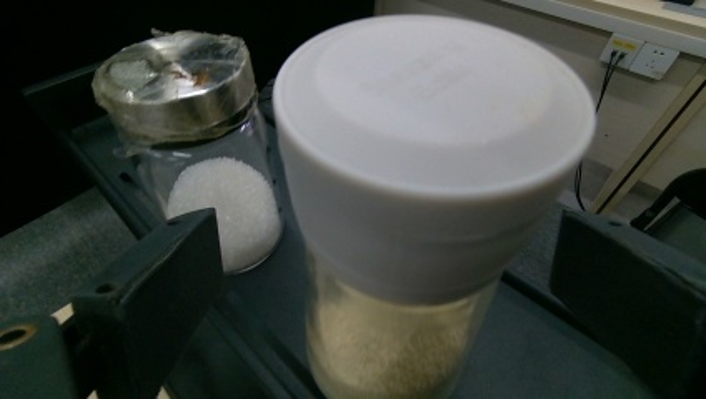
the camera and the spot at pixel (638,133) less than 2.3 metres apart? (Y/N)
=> Y
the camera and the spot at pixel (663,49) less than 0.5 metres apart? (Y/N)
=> N
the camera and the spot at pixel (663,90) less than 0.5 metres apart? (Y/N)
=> N
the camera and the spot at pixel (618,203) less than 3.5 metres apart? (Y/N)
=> Y
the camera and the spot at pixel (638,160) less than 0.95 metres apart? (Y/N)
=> N
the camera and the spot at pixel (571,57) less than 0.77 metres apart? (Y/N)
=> N
